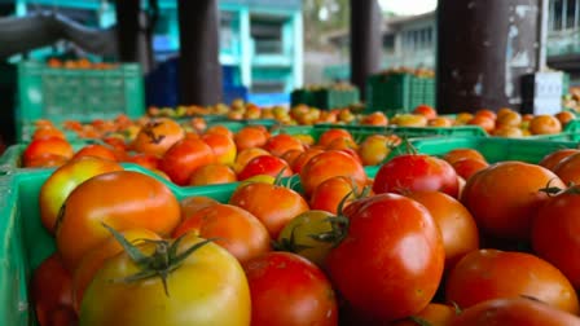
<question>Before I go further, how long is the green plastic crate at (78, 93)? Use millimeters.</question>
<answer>Approx. 431 millimeters</answer>
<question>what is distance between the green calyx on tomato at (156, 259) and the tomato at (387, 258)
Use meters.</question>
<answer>Approx. 0.135 meters</answer>
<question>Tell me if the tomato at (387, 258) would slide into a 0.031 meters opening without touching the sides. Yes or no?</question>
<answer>No</answer>
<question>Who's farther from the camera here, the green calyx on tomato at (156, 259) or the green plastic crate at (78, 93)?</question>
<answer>The green plastic crate</answer>
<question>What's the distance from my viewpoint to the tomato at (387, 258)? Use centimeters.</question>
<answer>Approx. 45.8 centimeters</answer>
